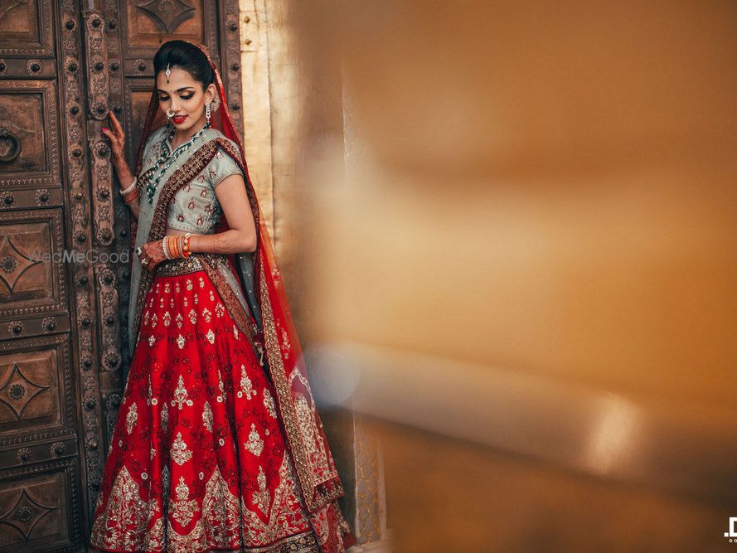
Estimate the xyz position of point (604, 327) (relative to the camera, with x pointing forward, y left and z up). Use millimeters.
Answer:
(2206, -603, -129)

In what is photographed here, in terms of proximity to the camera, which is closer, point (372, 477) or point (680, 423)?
point (680, 423)

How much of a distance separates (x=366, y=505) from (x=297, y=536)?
33 cm

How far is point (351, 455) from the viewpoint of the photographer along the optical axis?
271 centimetres

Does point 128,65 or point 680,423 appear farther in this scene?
point 128,65

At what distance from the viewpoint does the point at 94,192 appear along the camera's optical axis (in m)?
2.59

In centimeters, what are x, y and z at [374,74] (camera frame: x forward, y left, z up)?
(265, -2, 62)

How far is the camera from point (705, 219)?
1.95 meters

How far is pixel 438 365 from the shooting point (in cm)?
264

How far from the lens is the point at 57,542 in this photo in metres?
2.62

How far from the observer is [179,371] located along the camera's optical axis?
243 centimetres

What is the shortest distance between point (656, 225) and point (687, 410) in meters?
0.44

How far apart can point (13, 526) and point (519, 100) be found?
6.26 ft

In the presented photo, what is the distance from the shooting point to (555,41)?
227 centimetres

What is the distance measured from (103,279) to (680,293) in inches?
65.0

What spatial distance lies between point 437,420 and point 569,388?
49 centimetres

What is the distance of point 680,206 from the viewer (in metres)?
2.00

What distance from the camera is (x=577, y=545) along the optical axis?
7.64ft

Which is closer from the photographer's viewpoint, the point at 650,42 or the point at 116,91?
the point at 650,42

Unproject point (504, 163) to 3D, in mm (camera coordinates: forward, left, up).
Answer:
(2427, -381, 316)

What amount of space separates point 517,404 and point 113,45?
160 cm
